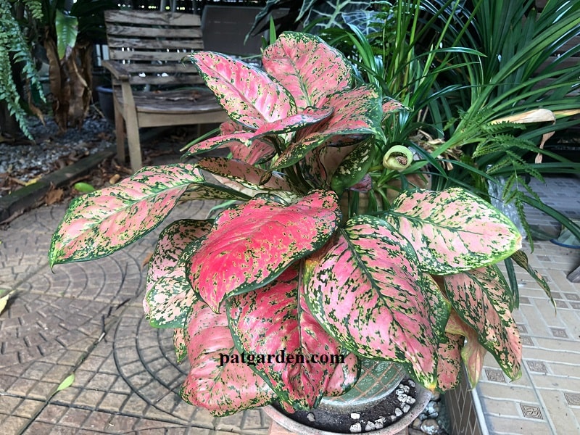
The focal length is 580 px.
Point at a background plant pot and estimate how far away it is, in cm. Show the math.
Pixel: (106, 102)
Opposite edges: (102, 86), (112, 122)
Size in pixels = √((112 − 102)² + (122 − 86)²) = 37 px
Actual size ≈ 18.6 cm
Depth = focal length × actual size ÷ size in pixels = 580 × 18.6 ÷ 37 = 291.6 cm
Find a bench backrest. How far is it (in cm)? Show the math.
Pixel: (154, 45)
Opposite edges: (106, 28), (202, 80)
Size in pixels = √((202 − 106)² + (80 − 28)²) = 109 px
Actual size ≈ 48.9 cm
Depth = focal length × actual size ÷ size in pixels = 580 × 48.9 ÷ 109 = 260.2 cm
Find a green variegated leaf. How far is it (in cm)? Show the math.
Pixel: (377, 296)
Opposite edges: (332, 240), (435, 385)
Size in pixels = √((435 − 332)² + (385 − 240)²) = 178 px
Actual size ≈ 25.9 cm
Depth = focal length × actual size ÷ size in pixels = 580 × 25.9 ÷ 178 = 84.4 cm
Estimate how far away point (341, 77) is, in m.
1.003
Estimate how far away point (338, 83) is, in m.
1.001
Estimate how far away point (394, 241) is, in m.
0.877
